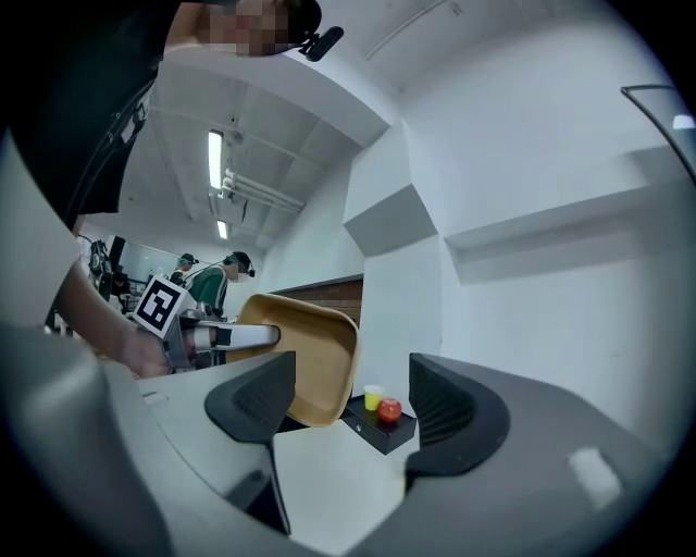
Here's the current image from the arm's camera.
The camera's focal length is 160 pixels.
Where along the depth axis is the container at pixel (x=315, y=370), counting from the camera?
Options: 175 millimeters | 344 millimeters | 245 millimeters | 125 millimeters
175 millimeters
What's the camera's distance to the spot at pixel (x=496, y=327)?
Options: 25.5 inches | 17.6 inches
17.6 inches
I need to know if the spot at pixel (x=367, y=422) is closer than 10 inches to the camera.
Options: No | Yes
No
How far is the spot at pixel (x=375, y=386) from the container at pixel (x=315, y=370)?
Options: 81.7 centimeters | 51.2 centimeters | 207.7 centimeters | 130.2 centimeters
51.2 centimeters
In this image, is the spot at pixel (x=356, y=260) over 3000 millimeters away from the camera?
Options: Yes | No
No
